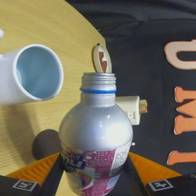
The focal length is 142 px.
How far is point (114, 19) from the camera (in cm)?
73.9
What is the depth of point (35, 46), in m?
0.129
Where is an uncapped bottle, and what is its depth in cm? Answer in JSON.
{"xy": [95, 134], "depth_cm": 9.3}
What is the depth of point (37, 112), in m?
0.256
